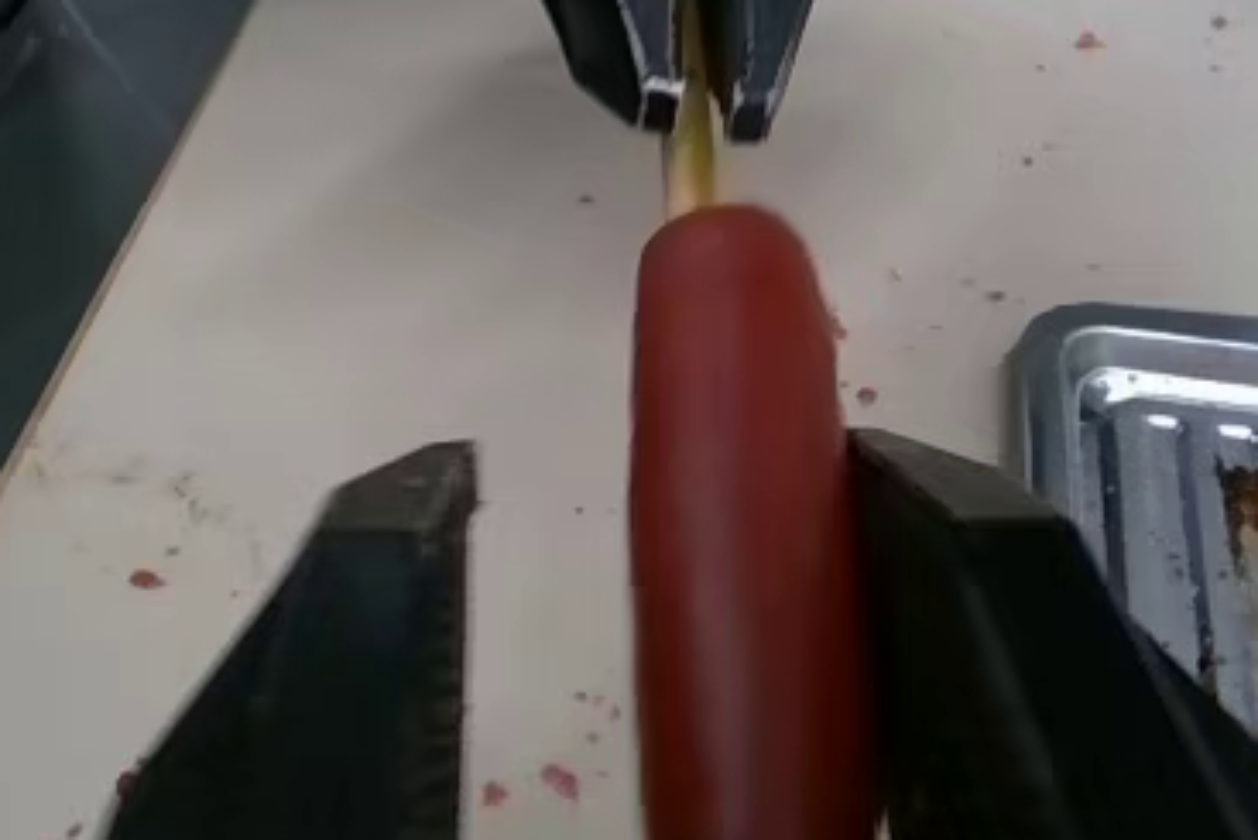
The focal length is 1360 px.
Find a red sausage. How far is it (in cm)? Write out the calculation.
Position in the image: (755, 718)
Opposite edges: (638, 705), (864, 694)
Size in pixels = √((864 - 638)² + (705 - 694)²) = 226 px
Real size ≈ 1.4 cm
Distance from the camera = focal length · real size / size in pixels = 1360 · 1.4 / 226 = 8.4 cm
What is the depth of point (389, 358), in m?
0.26
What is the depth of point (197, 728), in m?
0.07
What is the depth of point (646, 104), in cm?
12.7
